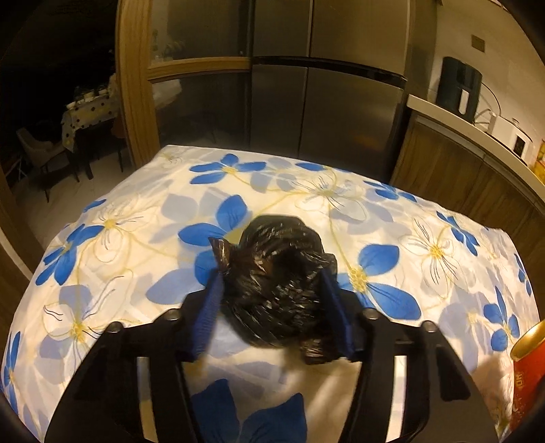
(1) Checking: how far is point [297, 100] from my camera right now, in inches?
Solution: 29.1 inches.
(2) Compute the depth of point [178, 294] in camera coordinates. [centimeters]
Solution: 13.1 centimeters.
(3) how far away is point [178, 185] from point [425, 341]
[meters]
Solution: 0.264 meters.
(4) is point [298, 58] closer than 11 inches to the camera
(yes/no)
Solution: No.
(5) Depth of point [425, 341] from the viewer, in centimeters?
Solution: 5.3 centimeters.
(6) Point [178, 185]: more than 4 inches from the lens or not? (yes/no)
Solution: Yes.
